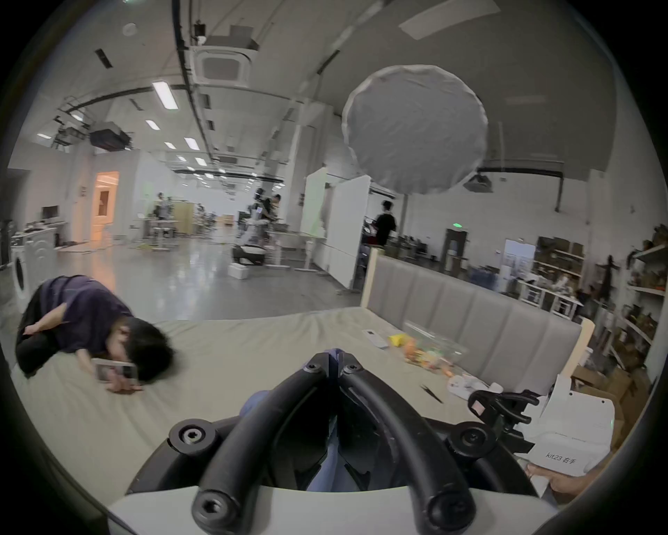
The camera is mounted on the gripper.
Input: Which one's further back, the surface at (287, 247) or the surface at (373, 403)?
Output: The surface at (287, 247).
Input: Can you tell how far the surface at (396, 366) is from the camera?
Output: About 27.4in.
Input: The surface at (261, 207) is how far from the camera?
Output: About 144.0in.
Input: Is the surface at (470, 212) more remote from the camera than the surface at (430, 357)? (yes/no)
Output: Yes.
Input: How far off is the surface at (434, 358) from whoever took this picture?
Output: About 25.1in.
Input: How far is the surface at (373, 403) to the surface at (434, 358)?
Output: About 28.9in.
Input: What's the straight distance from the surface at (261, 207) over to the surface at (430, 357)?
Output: About 151.2in.
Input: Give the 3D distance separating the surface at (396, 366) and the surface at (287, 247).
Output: About 200.3in.
